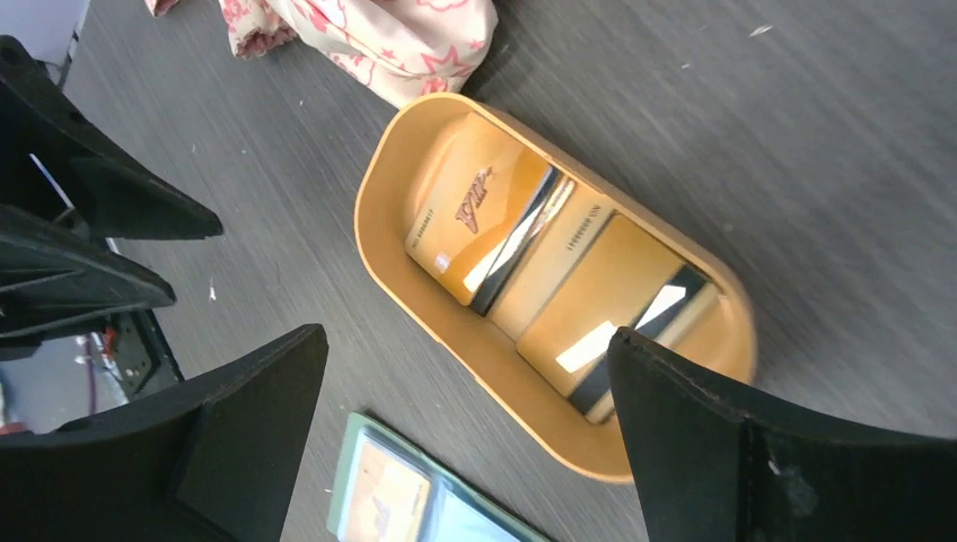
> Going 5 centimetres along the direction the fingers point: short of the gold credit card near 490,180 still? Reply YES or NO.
YES
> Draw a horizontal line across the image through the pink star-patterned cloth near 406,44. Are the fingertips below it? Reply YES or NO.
YES.
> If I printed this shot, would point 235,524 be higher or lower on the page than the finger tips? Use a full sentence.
Point 235,524 is lower in the shot.
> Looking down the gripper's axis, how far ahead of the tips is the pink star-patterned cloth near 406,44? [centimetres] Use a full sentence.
The axial distance from the jaws to the pink star-patterned cloth near 406,44 is 13 centimetres.
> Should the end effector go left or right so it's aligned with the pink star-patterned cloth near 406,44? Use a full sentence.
With respect to the fingers, the pink star-patterned cloth near 406,44 is located on the left.
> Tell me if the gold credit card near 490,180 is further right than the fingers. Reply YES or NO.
YES
